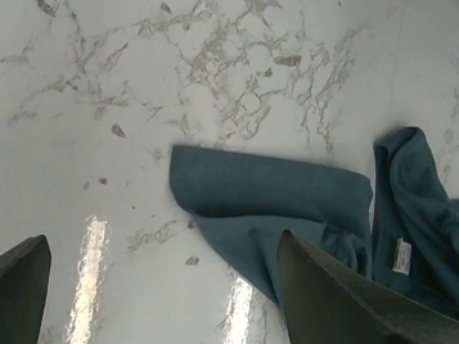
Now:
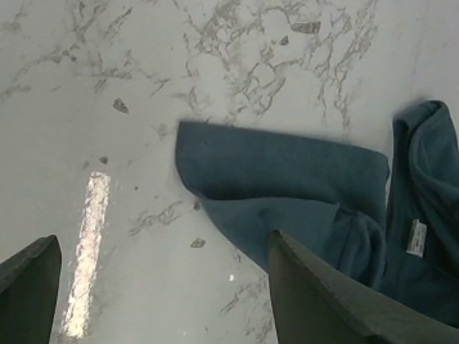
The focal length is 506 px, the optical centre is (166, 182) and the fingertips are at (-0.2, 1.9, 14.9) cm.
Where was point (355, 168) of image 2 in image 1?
[339, 189]
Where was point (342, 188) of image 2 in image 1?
[328, 207]
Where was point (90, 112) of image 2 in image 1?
[90, 136]
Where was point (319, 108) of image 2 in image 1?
[303, 134]
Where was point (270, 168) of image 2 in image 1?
[259, 189]
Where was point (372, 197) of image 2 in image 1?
[357, 216]
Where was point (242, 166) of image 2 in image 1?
[233, 187]
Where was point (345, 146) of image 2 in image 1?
[329, 169]
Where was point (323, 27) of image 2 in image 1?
[303, 60]
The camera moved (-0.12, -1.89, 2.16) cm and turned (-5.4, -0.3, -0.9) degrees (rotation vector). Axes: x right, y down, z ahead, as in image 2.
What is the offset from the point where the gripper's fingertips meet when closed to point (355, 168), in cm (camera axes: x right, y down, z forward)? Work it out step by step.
In image 1: (339, 189)
Lens distortion: small
Without the rotation = (339, 189) rotated by (5.4, 0.3, 0.9) degrees = (343, 144)
Shift in y = 144 - 168 = -24 px
Pixels from centre = 144 - 182 = -38 px
Depth = (focal length * move down - pixels from centre * move ahead) / shift = (506 * (-1.89) - (-38) * 2.16) / (-24) = (-956.34 - (-82.08)) / (-24) = -874.26 / (-24) = 36.4 cm
Right of the camera = (x - centre x) * depth / focal length = (355 - 166) * 36.4 / 506 = 13.6 cm
Down from the camera = (y - centre y) * depth / focal length = (168 - 182) * 36.4 / 506 = -1.0 cm
Offset = (right, down, depth) - fingertips = (13.6, -1.0, 36.4) - (-0.2, 1.9, 14.9) = (13.8, -2.9, 21.5) cm
If I closed now, would that point be between the fingertips? no
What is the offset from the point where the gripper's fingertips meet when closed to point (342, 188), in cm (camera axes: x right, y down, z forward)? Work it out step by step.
In image 1: (328, 207)
Lens distortion: small
Without the rotation = (328, 207) rotated by (5.4, 0.3, 0.9) degrees = (331, 162)
Shift in y = 162 - 188 = -26 px
Pixels from centre = 162 - 182 = -20 px
Depth = (focal length * move down - pixels from centre * move ahead) / shift = (506 * (-1.89) - (-20) * 2.16) / (-26) = (-956.34 - (-43.2)) / (-26) = -913.14 / (-26) = 35.1 cm
Right of the camera = (x - centre x) * depth / focal length = (342 - 166) * 35.1 / 506 = 12.2 cm
Down from the camera = (y - centre y) * depth / focal length = (188 - 182) * 35.1 / 506 = 0.4 cm
Offset = (right, down, depth) - fingertips = (12.2, 0.4, 35.1) - (-0.2, 1.9, 14.9) = (12.4, -1.5, 20.2) cm
If I closed now, would that point be between the fingertips? no
